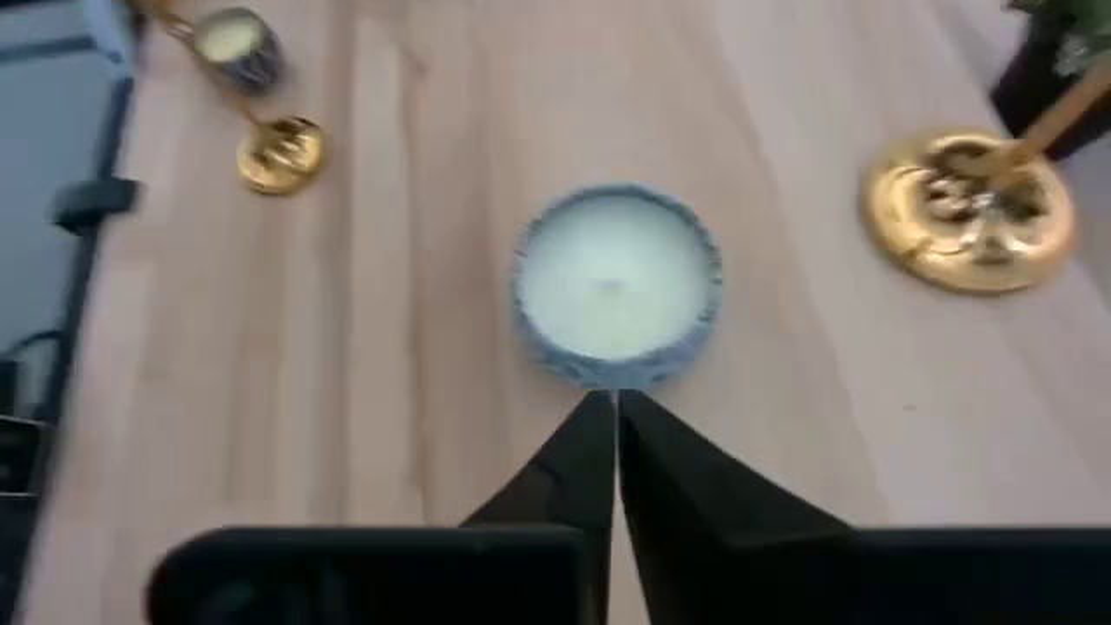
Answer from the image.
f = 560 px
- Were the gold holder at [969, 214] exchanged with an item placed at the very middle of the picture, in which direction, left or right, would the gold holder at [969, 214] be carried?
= left
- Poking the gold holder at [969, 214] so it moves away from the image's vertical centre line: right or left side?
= left
